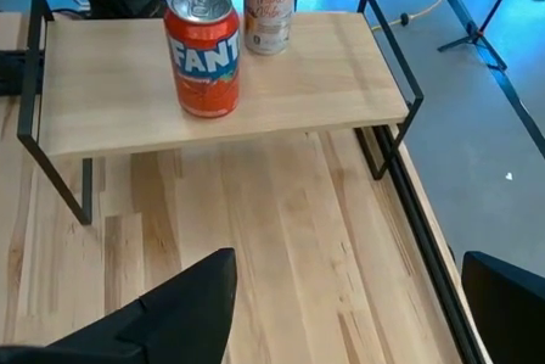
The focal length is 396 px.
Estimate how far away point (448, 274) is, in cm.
53.3
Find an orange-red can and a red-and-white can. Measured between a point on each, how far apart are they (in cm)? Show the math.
Orange-red can: pixel (202, 51), depth ≈ 34.7 cm
Red-and-white can: pixel (269, 16), depth ≈ 44.5 cm
Gap in the image plane ≈ 8.9 cm
Depth gap = 44.5 - 34.7 = 9.8 cm
Total distance = √(gap in the image plane² + depth gap²) = √(8.9² + 9.8²) = 13.2 cm
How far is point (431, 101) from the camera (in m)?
1.99
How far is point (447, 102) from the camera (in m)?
2.00
